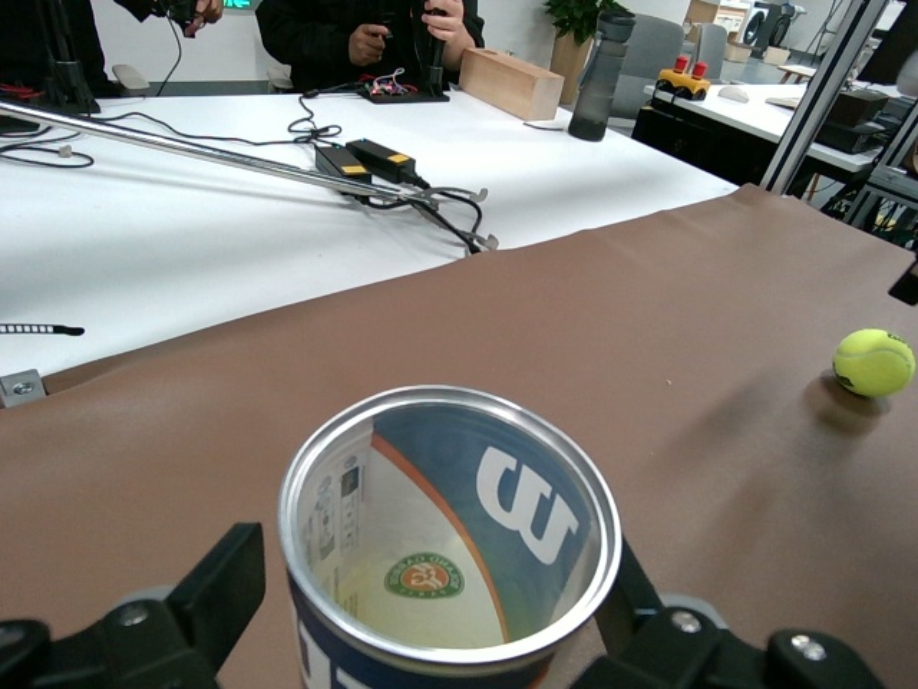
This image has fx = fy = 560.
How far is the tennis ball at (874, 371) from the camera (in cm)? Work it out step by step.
Actual size ≈ 6.7 cm
Edges: (874, 329), (874, 396)
Apparent size = 396 - 329 = 67 px
Depth = focal length × actual size / apparent size = 560 × 6.7 / 67 = 56.0 cm
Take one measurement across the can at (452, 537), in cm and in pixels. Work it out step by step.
Actual size ≈ 7.9 cm
Edges: (280, 537), (620, 537)
Apparent size = 620 - 280 = 340 px
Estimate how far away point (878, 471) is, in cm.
47.4
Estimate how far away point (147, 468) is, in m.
0.353
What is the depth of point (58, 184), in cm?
64.1
